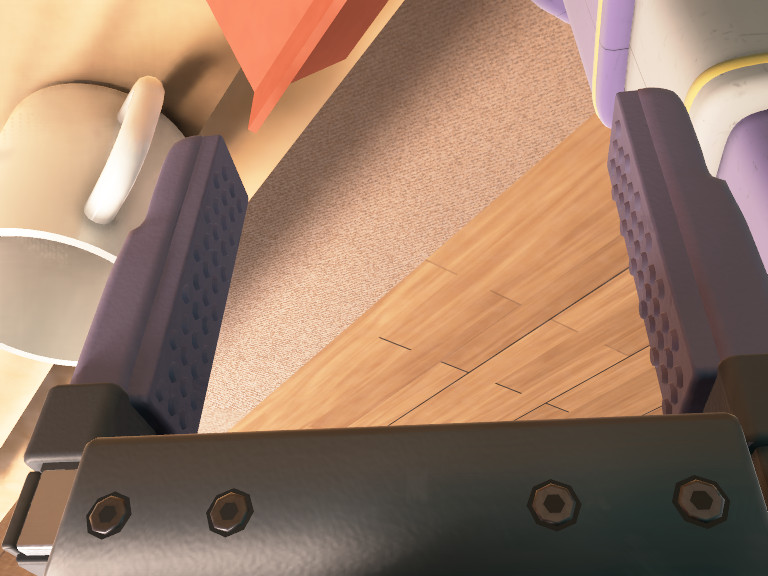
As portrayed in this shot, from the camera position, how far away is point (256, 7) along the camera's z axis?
0.162m

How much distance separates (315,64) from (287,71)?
0.121 ft

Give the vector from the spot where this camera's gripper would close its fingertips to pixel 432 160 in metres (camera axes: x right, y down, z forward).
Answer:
(0.103, -0.261, 1.436)

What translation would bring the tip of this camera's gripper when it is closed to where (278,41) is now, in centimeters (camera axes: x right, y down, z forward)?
(-3.0, -3.1, 3.1)

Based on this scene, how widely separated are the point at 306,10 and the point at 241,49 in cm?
2.5

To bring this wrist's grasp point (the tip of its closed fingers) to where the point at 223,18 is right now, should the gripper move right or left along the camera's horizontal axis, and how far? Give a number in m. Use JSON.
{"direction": "left", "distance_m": 0.046}

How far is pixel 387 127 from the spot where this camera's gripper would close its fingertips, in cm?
140.0

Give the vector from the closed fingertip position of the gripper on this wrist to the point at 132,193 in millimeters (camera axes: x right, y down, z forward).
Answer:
(-105, -12, 146)

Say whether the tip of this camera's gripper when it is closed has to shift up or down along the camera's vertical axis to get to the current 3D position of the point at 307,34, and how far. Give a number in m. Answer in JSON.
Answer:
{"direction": "up", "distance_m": 0.026}

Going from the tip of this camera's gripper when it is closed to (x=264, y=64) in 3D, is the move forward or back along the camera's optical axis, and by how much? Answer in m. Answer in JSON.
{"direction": "forward", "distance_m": 0.036}

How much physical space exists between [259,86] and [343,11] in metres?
0.027

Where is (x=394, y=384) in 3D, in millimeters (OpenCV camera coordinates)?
(36, 327, 2357)

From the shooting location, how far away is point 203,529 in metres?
0.069

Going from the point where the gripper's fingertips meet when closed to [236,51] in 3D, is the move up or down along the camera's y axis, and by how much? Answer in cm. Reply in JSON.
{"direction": "up", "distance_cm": 3.2}

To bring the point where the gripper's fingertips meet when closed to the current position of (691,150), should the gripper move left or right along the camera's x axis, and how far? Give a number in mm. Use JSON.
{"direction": "right", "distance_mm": 40}

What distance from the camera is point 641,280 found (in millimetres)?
105

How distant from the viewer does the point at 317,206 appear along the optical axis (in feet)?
5.495

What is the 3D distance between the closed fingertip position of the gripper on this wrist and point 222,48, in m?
0.191

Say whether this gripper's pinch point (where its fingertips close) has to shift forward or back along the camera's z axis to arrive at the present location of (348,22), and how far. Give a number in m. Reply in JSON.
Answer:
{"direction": "forward", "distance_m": 0.047}

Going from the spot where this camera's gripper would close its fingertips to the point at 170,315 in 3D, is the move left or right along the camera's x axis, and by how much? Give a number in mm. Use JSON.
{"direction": "left", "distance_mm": 37}
